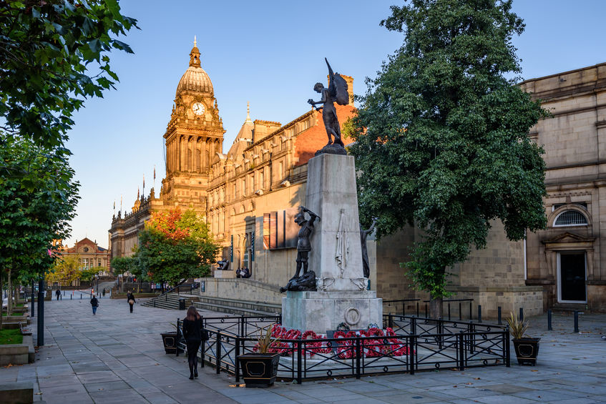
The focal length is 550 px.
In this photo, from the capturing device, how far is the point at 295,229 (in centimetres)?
3962

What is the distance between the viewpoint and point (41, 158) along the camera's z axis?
63.2 ft

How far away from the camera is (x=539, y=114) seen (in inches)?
946

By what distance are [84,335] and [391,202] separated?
15.3m

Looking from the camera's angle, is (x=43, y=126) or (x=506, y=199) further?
(x=506, y=199)

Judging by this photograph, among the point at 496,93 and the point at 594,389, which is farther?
the point at 496,93

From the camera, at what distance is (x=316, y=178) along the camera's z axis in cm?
1631

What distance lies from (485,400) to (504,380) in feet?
7.83

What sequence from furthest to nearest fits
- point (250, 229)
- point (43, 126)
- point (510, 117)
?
point (250, 229), point (510, 117), point (43, 126)

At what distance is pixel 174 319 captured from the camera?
33.9 metres

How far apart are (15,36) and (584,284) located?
107 feet

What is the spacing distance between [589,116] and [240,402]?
29.4 metres

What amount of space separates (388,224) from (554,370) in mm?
12089

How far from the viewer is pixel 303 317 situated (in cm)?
1477

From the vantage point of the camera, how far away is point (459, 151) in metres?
23.6

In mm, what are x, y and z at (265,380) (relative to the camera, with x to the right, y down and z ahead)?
(-820, 3866, 11812)

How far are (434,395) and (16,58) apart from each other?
372 inches

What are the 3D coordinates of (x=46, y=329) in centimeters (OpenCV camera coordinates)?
(-1328, 664, 2834)

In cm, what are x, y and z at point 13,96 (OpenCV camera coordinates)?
(-451, -164, 853)

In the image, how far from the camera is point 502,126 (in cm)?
2320

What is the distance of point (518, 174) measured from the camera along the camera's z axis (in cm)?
2236

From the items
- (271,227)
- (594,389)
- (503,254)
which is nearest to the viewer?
(594,389)
